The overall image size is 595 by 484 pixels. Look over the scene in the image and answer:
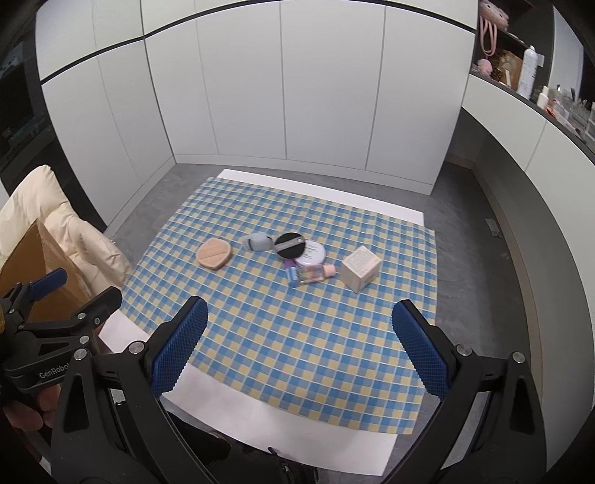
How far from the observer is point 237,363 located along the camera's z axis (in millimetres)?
291

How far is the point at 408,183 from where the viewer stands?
1.227 metres

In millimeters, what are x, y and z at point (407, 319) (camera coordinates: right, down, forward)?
(49, 38, 90)

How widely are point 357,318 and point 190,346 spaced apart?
0.990ft

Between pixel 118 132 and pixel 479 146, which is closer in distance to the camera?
pixel 118 132

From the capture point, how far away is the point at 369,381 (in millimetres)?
269

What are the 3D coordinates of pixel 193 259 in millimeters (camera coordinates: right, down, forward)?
(-203, 50, 412)

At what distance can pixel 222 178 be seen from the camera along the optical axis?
1.910 feet

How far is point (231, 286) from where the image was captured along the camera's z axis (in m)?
0.377

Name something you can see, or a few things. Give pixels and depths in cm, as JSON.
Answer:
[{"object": "blue-and-yellow checked cloth", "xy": [298, 335], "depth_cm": 32.2}, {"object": "white round compact", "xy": [315, 253], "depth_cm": 40.2}]

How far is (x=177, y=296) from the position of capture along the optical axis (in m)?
0.360

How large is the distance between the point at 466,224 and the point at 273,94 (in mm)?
1302

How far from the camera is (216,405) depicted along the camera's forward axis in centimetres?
24.5

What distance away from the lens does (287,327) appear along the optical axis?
33.1 cm

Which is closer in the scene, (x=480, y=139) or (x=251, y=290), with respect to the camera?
(x=251, y=290)

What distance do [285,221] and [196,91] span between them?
3.779 ft

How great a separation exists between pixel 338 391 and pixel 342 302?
0.475 ft

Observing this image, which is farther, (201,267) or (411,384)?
(201,267)
